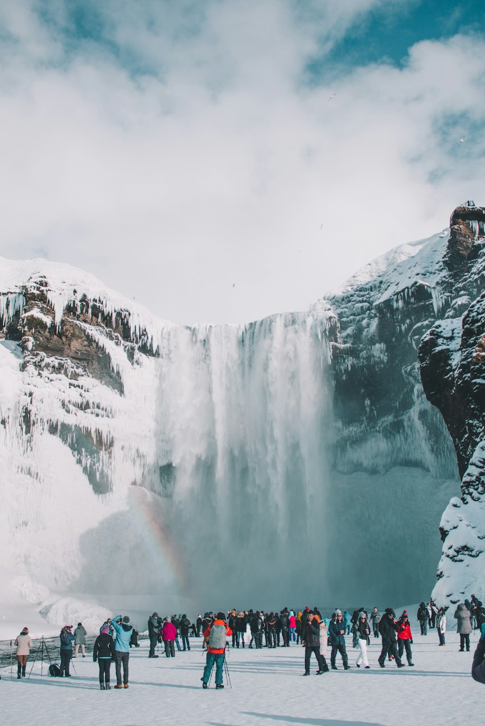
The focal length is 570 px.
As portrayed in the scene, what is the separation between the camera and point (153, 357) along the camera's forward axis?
60174 millimetres

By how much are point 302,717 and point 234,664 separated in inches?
383

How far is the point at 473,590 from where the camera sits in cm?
2741

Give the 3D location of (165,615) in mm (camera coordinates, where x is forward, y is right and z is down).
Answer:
(44969, -6074, 20103)

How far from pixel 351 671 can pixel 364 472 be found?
142 feet

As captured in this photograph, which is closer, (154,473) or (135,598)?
(135,598)

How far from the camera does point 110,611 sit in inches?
1633

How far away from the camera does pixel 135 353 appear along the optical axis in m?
59.1

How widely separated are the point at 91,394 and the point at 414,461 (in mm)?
31116

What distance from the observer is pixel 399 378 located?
2194 inches

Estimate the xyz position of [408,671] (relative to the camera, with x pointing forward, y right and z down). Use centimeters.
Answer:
(1375, 403, 749)

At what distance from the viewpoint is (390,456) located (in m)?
55.3

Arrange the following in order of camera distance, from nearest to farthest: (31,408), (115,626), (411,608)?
(115,626) < (411,608) < (31,408)

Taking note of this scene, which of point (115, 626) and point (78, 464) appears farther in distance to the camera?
point (78, 464)

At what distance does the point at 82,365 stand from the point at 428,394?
31855 millimetres

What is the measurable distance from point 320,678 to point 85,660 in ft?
39.6

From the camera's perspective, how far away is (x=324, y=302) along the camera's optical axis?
60.9 meters

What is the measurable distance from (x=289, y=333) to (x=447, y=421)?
72.3 feet

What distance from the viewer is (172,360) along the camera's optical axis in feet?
197

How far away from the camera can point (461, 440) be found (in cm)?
3755

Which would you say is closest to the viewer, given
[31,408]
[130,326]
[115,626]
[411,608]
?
[115,626]

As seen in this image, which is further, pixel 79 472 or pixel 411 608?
pixel 79 472

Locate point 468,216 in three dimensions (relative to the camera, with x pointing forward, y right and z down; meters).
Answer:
(56.15, 21.84, -14.13)
